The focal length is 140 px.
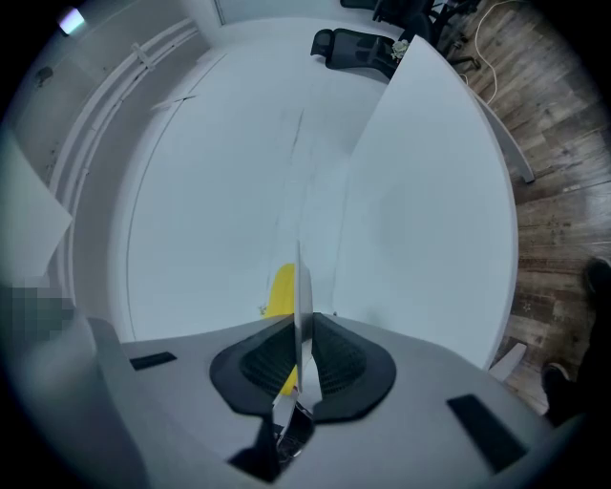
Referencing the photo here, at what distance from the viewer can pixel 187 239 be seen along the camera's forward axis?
66.3 centimetres

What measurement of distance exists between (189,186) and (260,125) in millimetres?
551

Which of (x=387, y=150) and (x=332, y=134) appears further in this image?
(x=332, y=134)

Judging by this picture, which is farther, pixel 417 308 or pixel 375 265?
pixel 375 265

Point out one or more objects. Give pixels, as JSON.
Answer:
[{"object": "corn", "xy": [280, 292]}, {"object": "plate", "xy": [303, 277]}]

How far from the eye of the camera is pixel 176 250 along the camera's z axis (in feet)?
2.159

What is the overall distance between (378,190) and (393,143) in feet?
0.429

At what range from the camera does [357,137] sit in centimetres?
70.9

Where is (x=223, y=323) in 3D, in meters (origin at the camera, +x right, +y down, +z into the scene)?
(-0.445, 0.430, 0.656)

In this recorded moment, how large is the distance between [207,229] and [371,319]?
2.651 feet

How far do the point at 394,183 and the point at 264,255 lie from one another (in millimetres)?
591

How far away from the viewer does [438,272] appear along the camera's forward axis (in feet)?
0.501

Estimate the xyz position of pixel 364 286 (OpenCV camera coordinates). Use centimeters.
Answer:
(15.9, 11.7, 37.2)

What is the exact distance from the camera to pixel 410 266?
0.701 ft

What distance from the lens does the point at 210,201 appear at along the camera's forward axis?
26.54 inches

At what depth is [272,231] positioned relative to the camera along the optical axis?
678 mm

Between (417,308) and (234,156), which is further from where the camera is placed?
(234,156)

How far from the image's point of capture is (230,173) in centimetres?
68.1
